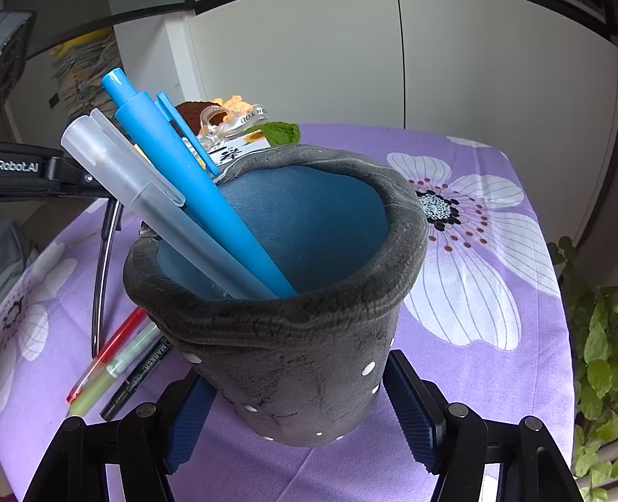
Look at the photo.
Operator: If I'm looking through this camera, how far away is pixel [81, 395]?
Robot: 0.115 m
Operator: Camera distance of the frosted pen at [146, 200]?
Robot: 0.057 m
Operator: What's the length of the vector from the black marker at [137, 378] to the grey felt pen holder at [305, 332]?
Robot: 0.138 m
